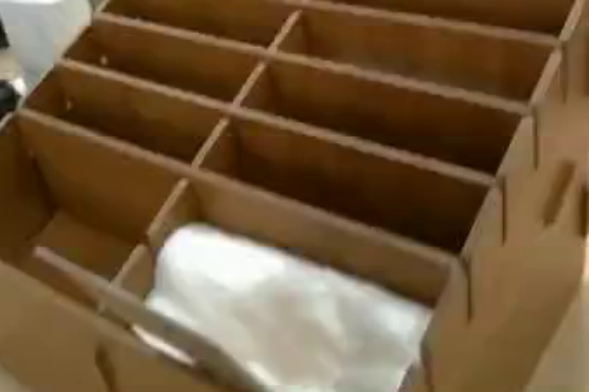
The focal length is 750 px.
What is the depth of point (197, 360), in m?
0.213
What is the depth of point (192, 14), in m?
0.316
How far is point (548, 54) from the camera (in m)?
0.233
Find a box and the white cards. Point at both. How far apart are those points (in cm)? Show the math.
Box: pixel (519, 168), depth ≈ 21.4 cm
White cards: pixel (292, 330), depth ≈ 21.0 cm
Gap in the image plane ≈ 7.9 cm
Depth gap = 21.4 - 21.0 = 0.4 cm
Straight-line distance = √(gap in the image plane² + depth gap²) = √(7.9² + 0.4²) = 7.9 cm
